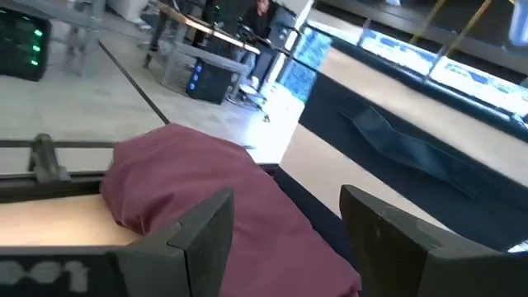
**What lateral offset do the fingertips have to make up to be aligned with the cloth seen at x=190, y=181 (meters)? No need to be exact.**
About 0.08 metres left.

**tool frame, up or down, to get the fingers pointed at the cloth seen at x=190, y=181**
It's down.

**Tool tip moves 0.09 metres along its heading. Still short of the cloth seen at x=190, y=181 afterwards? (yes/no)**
yes

